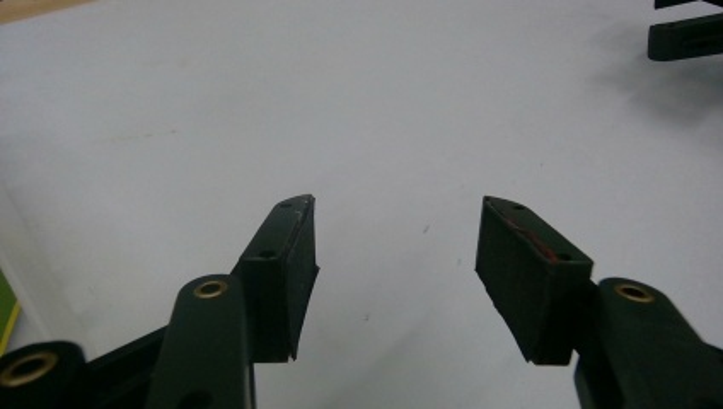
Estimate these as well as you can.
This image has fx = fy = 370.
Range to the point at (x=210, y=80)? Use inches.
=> 9.6 inches
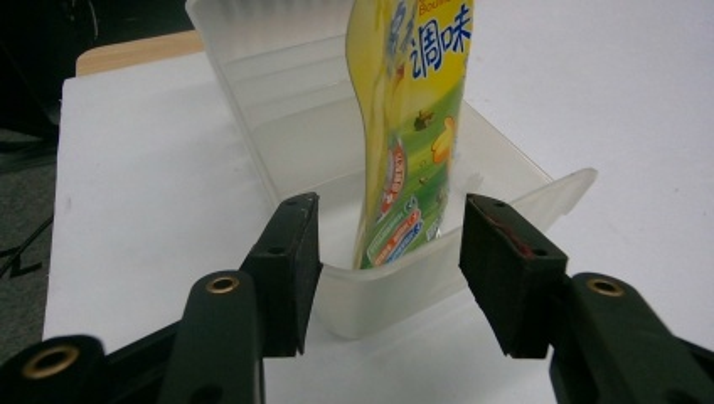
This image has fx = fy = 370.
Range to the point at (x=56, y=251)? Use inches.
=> 8.7 inches
